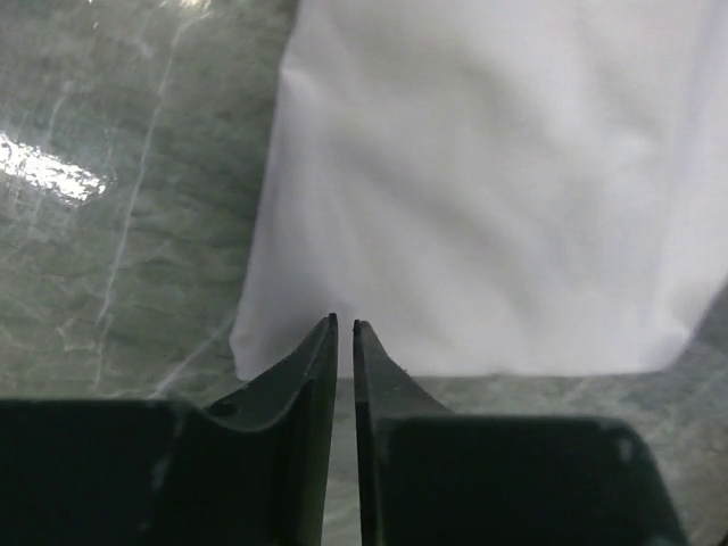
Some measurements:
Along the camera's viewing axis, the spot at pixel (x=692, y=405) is 31.8 cm out.
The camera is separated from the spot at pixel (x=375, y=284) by 16.3 cm.
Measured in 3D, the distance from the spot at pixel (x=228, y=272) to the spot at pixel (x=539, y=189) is 11.9 cm.
